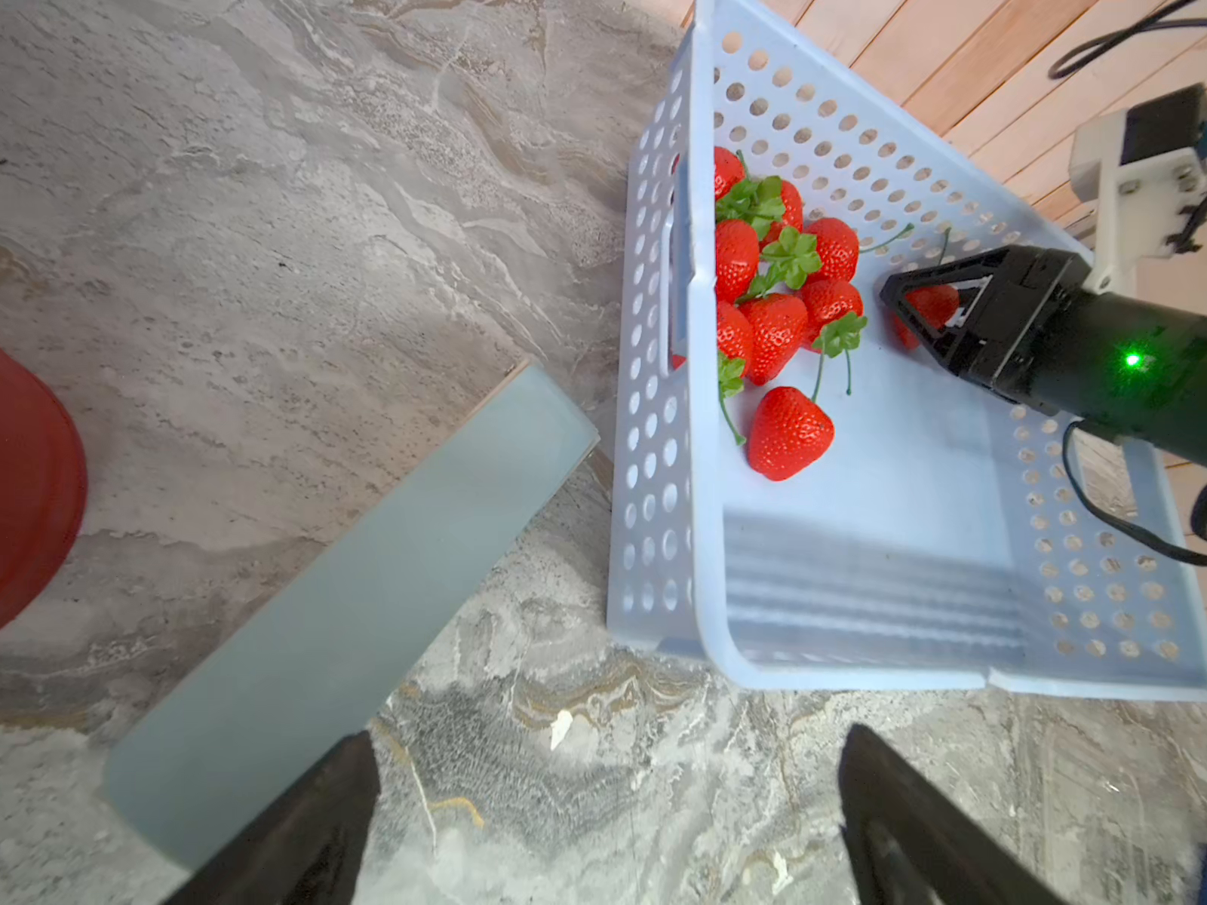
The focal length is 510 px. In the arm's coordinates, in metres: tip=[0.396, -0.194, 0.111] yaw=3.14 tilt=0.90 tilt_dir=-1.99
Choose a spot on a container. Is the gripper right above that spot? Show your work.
Container: at (922, 567)
Spot straight below the gripper: (480, 702)
Error right in the picture: about 0.257 m
Error up in the picture: about 0.056 m
Picture right, in the arm's axes = (cos(yaw), sin(yaw)) = (cos(3.14), sin(3.14)) = (-1.000, 0.002)
Picture up, in the arm's axes = (-sin(yaw), cos(yaw)) = (-0.002, -1.000)
Move = error right * picture right + error up * picture up = 0.257 * (-1.000, 0.002) + 0.056 * (-0.002, -1.000) = (-0.257, -0.055) m
New position = tip + move = (0.396, -0.194) + (-0.257, -0.055) = (0.139, -0.249) m
Length of the move = sqrt((-0.257)^2 + (-0.055)^2) = 0.263 m
Lined up (within 0.02 m)? 0.263 >= 0.02, so no
